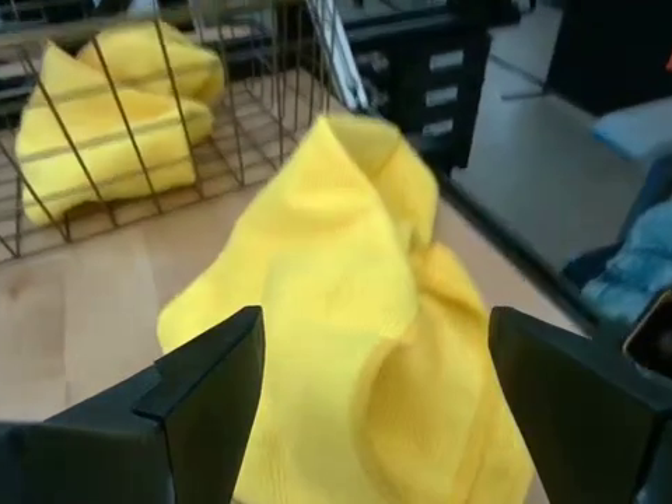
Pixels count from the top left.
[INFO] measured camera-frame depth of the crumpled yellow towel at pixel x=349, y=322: 0.153 m.
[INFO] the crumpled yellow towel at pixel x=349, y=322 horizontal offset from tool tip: Left 0.007 m.
